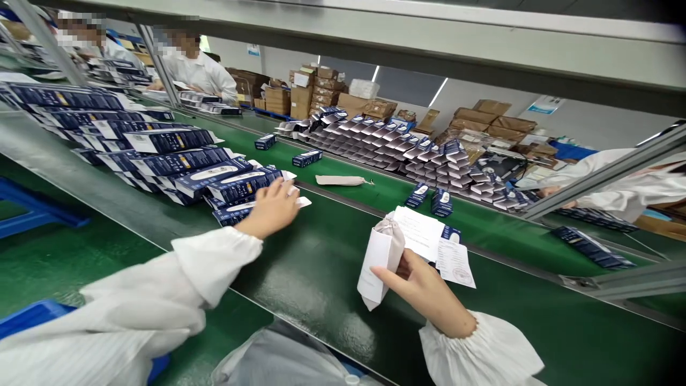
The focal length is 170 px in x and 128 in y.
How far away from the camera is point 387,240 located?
234mm

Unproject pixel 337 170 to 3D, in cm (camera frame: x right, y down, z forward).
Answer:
(-0.5, -13.4, 73.0)

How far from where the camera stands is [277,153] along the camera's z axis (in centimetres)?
79.5

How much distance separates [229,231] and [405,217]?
34.2 cm

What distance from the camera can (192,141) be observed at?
0.420 metres

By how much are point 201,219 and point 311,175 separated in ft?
1.233

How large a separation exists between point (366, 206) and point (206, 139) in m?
0.517

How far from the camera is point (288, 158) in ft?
2.492

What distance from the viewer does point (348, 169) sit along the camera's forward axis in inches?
29.98

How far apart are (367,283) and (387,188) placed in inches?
19.16

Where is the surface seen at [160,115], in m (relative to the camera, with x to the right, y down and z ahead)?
(-0.917, -0.538, 0.863)

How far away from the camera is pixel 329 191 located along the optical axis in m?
0.573

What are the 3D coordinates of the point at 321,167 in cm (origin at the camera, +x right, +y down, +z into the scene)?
(-7.6, -15.9, 74.9)

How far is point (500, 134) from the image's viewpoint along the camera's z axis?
2.897 metres

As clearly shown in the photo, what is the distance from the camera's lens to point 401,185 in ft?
2.319

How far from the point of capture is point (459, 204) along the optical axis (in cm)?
71.1
